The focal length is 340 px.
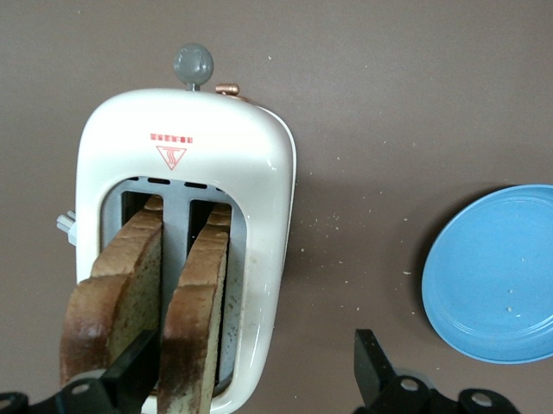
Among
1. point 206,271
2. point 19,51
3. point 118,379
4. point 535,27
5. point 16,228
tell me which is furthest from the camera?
point 16,228

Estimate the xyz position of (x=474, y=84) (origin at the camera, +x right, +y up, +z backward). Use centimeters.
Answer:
(18.9, 12.3, -32.1)

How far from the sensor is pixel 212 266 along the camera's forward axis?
172 mm

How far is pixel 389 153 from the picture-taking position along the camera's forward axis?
0.34m

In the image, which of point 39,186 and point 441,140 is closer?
point 441,140

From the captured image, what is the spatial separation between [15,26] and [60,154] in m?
0.13

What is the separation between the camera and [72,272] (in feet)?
1.27

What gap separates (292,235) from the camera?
365 millimetres

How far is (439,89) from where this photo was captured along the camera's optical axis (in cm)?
32.4

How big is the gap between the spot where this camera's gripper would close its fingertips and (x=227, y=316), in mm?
55

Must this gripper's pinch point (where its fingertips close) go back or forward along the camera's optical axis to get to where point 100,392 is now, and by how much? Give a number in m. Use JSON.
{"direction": "back", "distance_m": 0.062}

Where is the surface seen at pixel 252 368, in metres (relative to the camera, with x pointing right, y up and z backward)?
(-0.017, -0.105, -0.220)

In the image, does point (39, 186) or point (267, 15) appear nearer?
point (267, 15)

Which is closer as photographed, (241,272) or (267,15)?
(241,272)

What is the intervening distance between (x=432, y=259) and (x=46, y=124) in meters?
0.43

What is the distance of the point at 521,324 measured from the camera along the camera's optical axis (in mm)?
371

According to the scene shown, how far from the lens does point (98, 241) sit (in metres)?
0.20

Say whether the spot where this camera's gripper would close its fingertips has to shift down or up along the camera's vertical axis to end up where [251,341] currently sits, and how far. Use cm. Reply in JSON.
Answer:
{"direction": "down", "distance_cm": 2.1}

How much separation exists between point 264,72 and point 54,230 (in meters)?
0.29

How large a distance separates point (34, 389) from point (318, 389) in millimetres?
364

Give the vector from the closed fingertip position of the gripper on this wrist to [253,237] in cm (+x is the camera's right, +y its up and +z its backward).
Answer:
(-0.5, 4.6, -3.2)

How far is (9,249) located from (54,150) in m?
0.13

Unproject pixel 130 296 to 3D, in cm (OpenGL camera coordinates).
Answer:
(-7.2, -4.1, -16.0)

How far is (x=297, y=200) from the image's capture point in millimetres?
356

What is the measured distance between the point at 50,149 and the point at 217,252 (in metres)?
0.28

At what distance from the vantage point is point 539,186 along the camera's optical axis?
0.32 m

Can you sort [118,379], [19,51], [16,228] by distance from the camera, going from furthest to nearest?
[16,228] > [19,51] > [118,379]
